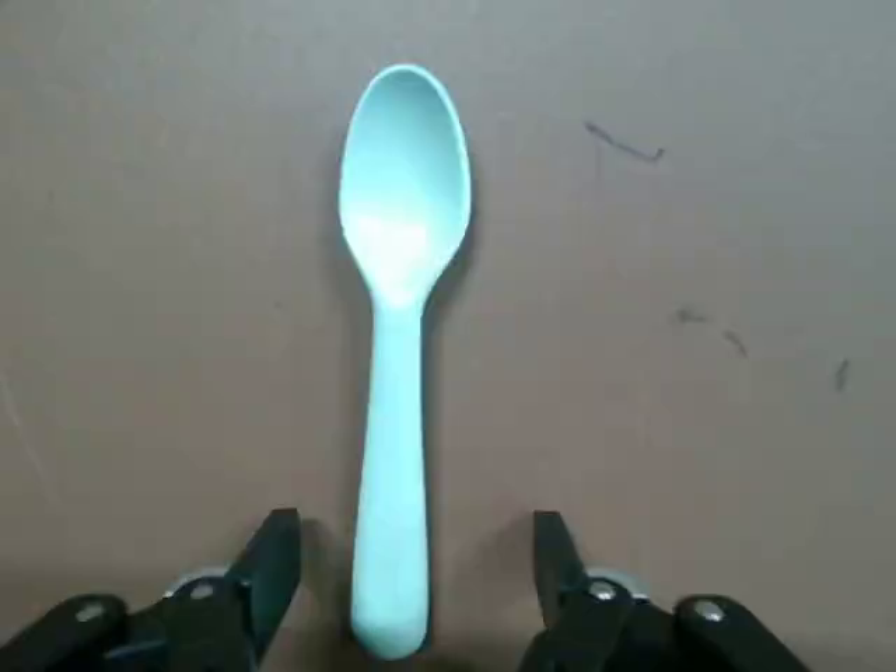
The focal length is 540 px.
[request] What two moves in the plane perpendicular to the gripper's axis would put the TCP in line with the spoon in centimetres?
[reply] 0.2 left; 10.0 up
[request] What's the depth of the spoon in this frame in centimetres? Leave out the unit.
[reply] 13.4
